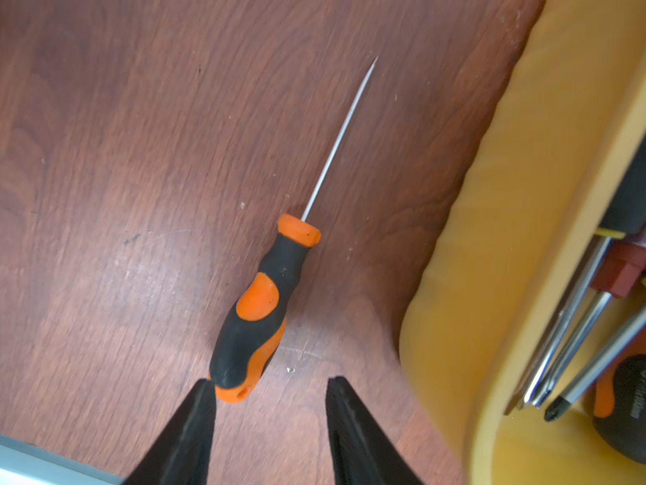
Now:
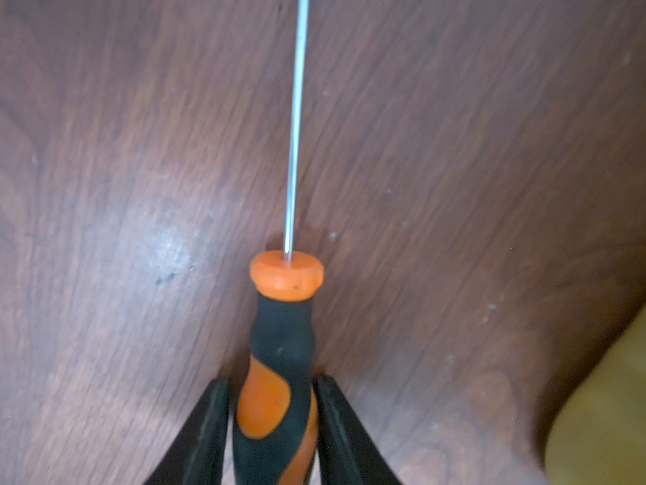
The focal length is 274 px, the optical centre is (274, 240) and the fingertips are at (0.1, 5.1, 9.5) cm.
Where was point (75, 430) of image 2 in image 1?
[58, 368]
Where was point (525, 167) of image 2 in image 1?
[353, 158]
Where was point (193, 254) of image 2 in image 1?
[150, 221]
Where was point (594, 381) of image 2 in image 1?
[418, 296]
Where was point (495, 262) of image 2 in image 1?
[347, 218]
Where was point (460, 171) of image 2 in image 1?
[316, 161]
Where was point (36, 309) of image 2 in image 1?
[35, 268]
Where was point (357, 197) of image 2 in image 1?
[255, 179]
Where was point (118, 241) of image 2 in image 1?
[98, 214]
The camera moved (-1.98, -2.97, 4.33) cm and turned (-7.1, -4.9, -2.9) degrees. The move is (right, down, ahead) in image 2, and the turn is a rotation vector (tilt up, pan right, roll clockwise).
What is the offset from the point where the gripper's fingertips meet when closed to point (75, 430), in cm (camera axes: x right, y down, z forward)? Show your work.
In image 1: (58, 368)
Lens distortion: small
Without the rotation = (58, 368) rotated by (7.1, 4.9, 2.9) degrees = (97, 313)
Parallax in y = 313 - 430 = -117 px
Pixels from centre = 313 - 240 = 73 px
Depth = (focal length · move down - pixels from centre · move ahead) / parallax = (274 · (-2.97) - 73 · 4.33) / (-117) = (-813.78 - 316.09) / (-117) = -1129.87 / (-117) = 9.7 cm
Right of the camera ≈ -7.0 cm
Down from the camera ≈ 6.3 cm
Offset = (right, down, depth) - fingertips = (-7.0, 6.3, 9.7) - (0.1, 5.1, 9.5) = (-7.1, 1.2, 0.2) cm
Between the fingers? no
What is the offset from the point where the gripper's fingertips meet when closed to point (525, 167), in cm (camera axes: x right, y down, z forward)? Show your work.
In image 1: (353, 158)
Lens distortion: small
Without the rotation = (353, 158) rotated by (7.1, 4.9, 2.9) degrees = (389, 121)
Parallax in x = 389 - 525 = -136 px
Pixels from centre = 389 - 274 = 115 px
Depth = (focal length · move right - pixels from centre · move ahead) / parallax = (274 · (-1.98) - 115 · 4.33) / (-136) = (-542.52 - 497.95) / (-136) = -1040.47 / (-136) = 7.7 cm
Right of the camera ≈ 7.1 cm
Down from the camera ≈ -1.9 cm
Offset = (right, down, depth) - fingertips = (7.1, -1.9, 7.7) - (0.1, 5.1, 9.5) = (7.0, -7.0, -1.8) cm
Between the fingers? no
